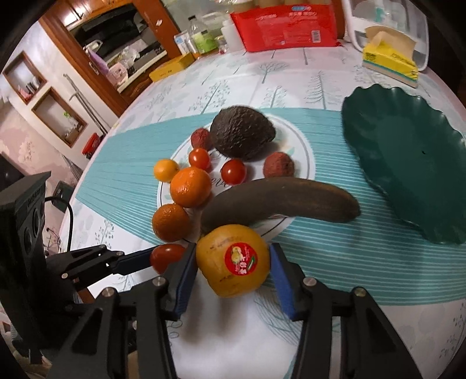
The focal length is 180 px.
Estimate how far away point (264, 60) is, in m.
0.340
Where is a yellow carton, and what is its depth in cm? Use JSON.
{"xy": [178, 63], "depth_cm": 49.4}
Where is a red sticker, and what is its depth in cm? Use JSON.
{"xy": [240, 255], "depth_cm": 10.0}
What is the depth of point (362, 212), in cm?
13.3
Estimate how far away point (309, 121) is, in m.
0.200
